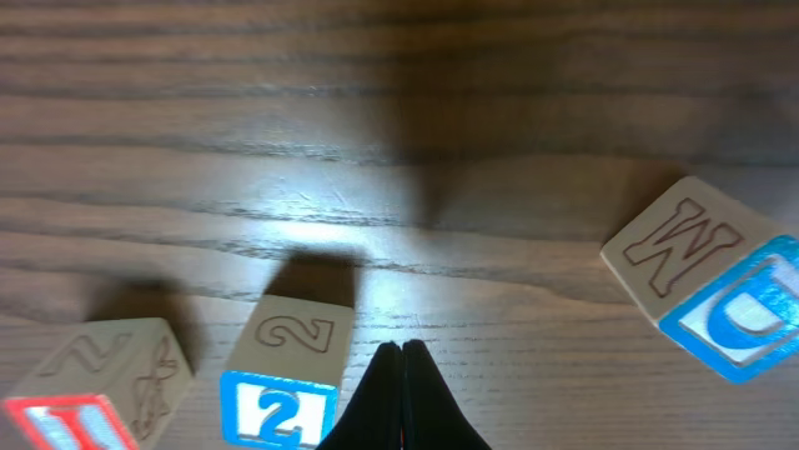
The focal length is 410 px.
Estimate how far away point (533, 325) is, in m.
0.125
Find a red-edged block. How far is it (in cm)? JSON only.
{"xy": [68, 420], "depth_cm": 10.9}
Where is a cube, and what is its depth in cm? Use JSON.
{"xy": [703, 260], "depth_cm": 8.4}
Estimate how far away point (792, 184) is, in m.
0.101
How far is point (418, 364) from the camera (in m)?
0.078
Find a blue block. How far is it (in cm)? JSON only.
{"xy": [279, 410], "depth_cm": 10.8}
